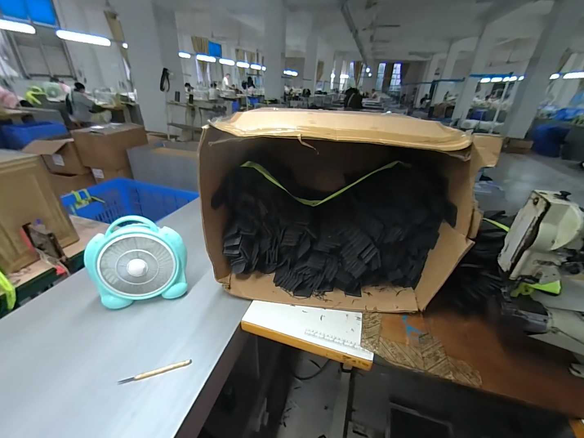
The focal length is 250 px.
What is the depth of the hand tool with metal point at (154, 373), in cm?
57.0
